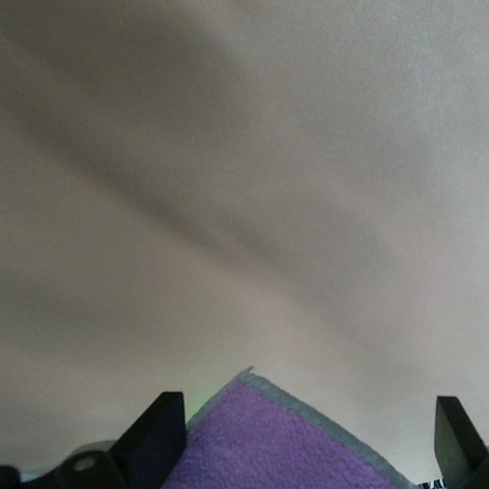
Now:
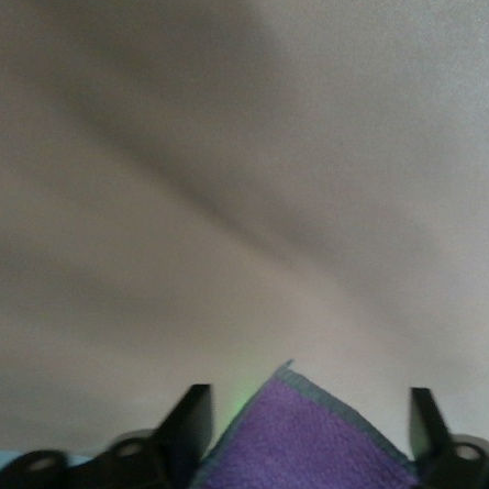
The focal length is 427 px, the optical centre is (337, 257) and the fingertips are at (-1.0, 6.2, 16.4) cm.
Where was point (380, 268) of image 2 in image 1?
[334, 278]
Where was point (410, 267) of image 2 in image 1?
[362, 277]
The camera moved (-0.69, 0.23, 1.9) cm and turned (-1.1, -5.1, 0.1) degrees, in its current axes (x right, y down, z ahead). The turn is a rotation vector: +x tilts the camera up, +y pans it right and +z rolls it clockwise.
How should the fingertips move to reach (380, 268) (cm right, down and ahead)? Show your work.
Same point in image 1: (334, 278)
Lens distortion: small
With the camera's turn undone = (334, 278) rotated by (1.1, 5.1, -0.1) degrees = (372, 270)
Shift in x = 372 - 380 = -8 px, too small to triangulate
Depth ~ 39.2 cm
Right of the camera = (x - centre x) * depth / focal length = (380 - 337) * 39.2 / 427 = 3.9 cm
Down from the camera = (y - centre y) * depth / focal length = (268 - 257) * 39.2 / 427 = 1.0 cm
From the fingertips = (right, down, depth) - fingertips = (3.9, 1.0, 39.2) - (-1.0, 6.2, 16.4) = (4.9, -5.2, 22.8) cm
Between the fingers? no
